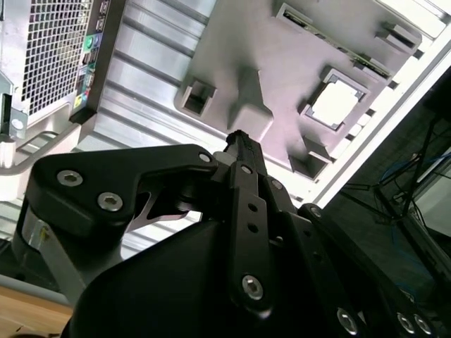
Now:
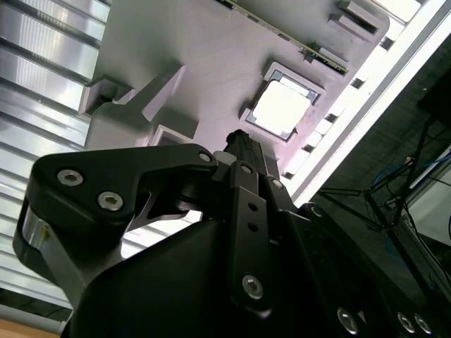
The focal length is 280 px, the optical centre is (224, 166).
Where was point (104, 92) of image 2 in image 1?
[194, 92]
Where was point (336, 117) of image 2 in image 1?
[374, 112]
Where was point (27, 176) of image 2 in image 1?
hidden
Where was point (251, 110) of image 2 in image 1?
[310, 105]
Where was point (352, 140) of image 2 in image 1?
[386, 130]
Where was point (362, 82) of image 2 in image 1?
[397, 84]
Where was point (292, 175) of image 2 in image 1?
[335, 160]
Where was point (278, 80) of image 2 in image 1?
[334, 82]
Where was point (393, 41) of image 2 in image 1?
[423, 52]
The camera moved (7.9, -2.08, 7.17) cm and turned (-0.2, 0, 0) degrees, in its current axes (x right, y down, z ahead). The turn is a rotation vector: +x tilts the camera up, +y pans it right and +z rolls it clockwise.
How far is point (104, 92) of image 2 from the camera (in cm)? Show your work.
In image 1: (194, 92)
Lens distortion: small
With the camera's turn undone = (194, 92) rotated by (0.2, 0, 0) degrees = (194, 91)
Shift in x = 194 - 104 = 90 px
Pixels from centre = 194 - 224 = -30 px
Depth = (focal length * move right - pixels from centre * move ahead) / shift = (280 * 7.9 - (-30) * 7.17) / 90 = (2212 - (-215.1)) / 90 = 2427.1 / 90 = 27.0 cm
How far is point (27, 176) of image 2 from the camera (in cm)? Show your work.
In image 1: hidden, so can't triangulate
Depth: about 34.1 cm
